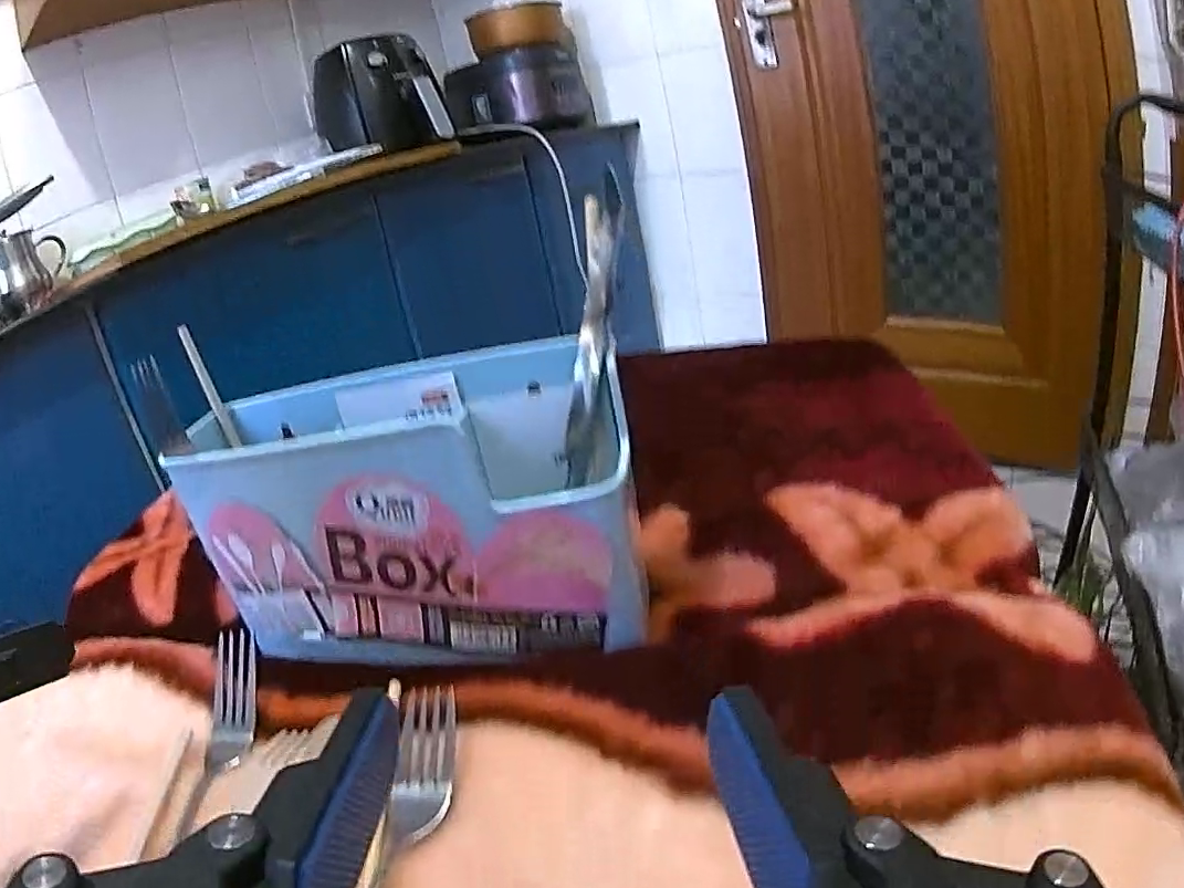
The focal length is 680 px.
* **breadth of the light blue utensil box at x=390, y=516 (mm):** 126
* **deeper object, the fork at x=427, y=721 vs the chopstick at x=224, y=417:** chopstick
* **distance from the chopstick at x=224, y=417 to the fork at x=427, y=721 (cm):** 17.6
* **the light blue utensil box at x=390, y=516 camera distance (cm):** 23.9
